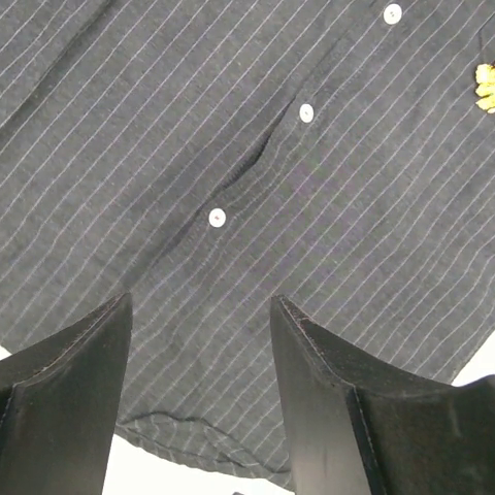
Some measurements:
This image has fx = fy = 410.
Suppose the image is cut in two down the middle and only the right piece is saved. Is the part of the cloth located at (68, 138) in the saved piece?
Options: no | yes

no

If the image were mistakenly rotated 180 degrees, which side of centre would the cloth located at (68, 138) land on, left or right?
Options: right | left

right

